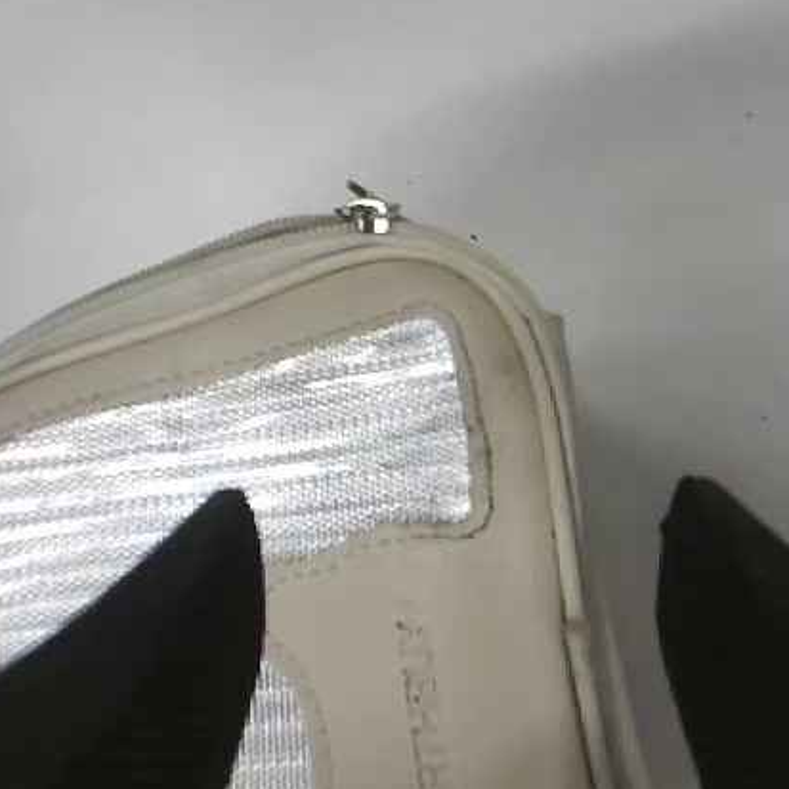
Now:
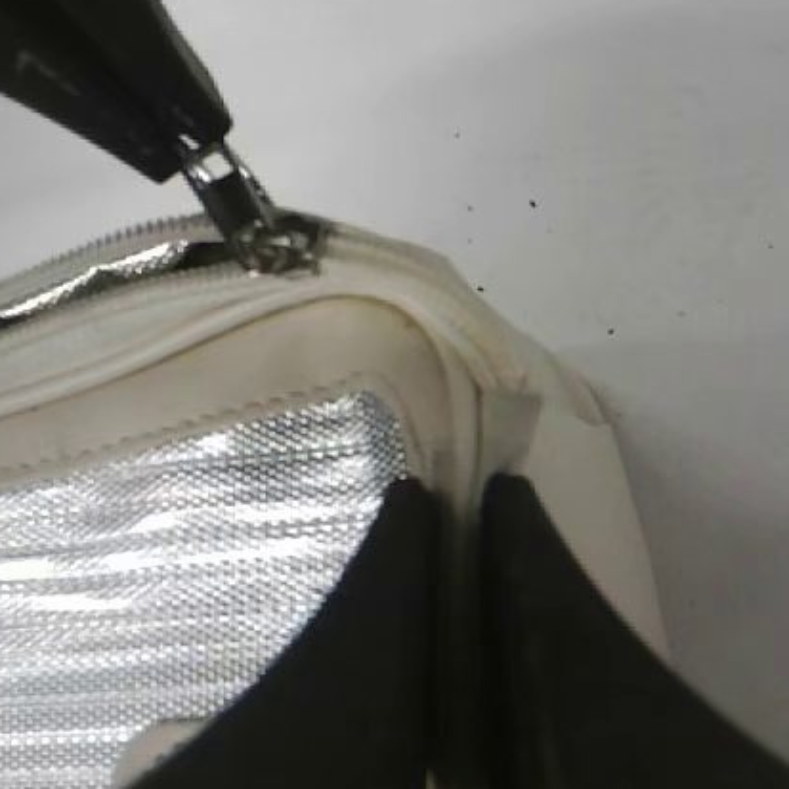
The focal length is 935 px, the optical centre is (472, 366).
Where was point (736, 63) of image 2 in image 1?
[636, 116]
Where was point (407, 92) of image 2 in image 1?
[368, 139]
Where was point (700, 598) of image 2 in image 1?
[626, 542]
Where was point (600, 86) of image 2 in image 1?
[530, 134]
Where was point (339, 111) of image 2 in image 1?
[309, 155]
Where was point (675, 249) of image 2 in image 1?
[595, 262]
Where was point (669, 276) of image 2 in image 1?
[591, 283]
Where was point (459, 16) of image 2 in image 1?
[410, 77]
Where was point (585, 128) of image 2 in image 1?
[518, 167]
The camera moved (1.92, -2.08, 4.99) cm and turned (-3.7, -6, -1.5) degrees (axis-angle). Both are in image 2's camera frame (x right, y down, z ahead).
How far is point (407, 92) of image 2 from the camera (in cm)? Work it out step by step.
Match in image 1: (368, 139)
Lens distortion: small
With the camera's turn undone = (368, 139) rotated by (3.7, 6, 1.5) degrees = (472, 74)
Parallax in x = 472 - 407 = 65 px
Pixels from centre = 472 - 472 = 0 px
Depth = (focal length × move right - pixels from centre × move ahead) / parallax = (935 × 1.92 - 0 × 4.99) / 65 = (1795.2 - 0) / 65 = 1795.2 / 65 = 27.6 cm
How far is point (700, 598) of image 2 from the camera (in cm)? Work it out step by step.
Match in image 1: (626, 542)
Lens distortion: small
With the camera's turn undone = (626, 542) rotated by (3.7, 6, 1.5) degrees = (723, 489)
Parallax in y = 489 - 598 = -109 px
Pixels from centre = 489 - 366 = 123 px
Depth = (focal length × move down - pixels from centre × move ahead) / parallax = (935 × (-2.08) - 123 × 4.99) / (-109) = (-1944.8 - 613.77) / (-109) = -2558.57 / (-109) = 23.5 cm
